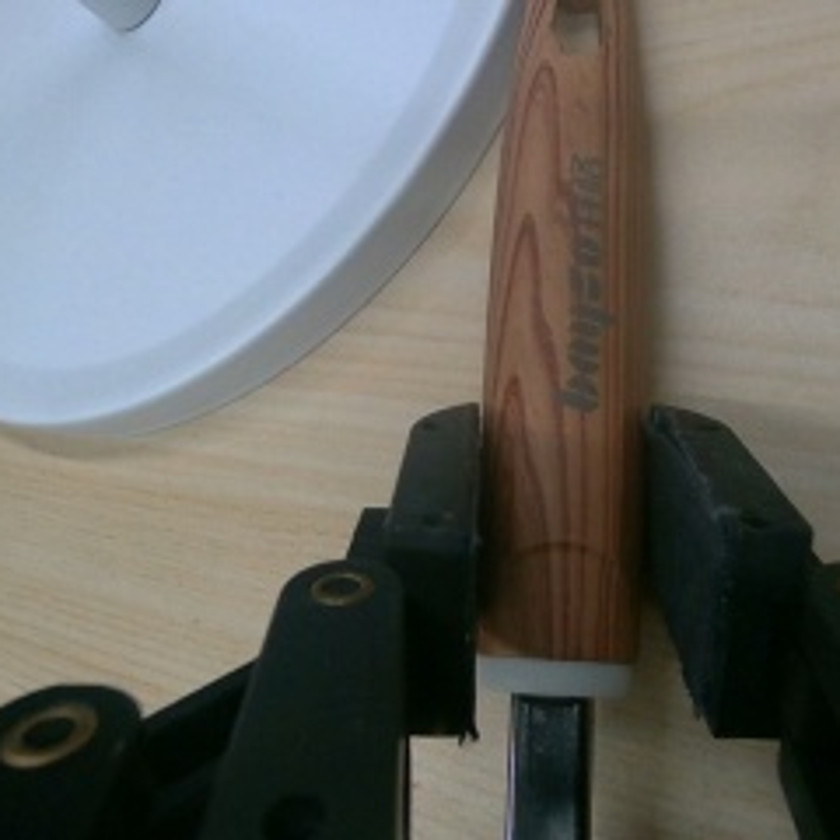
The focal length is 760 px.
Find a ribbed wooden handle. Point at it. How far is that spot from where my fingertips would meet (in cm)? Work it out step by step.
Where the fingertips would meet: pixel (559, 463), depth ≈ 11.2 cm
Ribbed wooden handle: pixel (558, 596), depth ≈ 8.4 cm
Ahead = object depth − fingertip depth = 8.4 − 11.2 = -2.8 cm
Right of the fingertips ≈ -0.2 cm
Down from the fingertips ≈ 1.3 cm
Straight-line distance = √(ahead² + right² + down²) = √((-2.8)² + (-0.2)² + 1.3²) = 3.1 cm
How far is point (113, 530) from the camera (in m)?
0.160
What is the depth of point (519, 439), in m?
0.088
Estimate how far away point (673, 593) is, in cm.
8.1
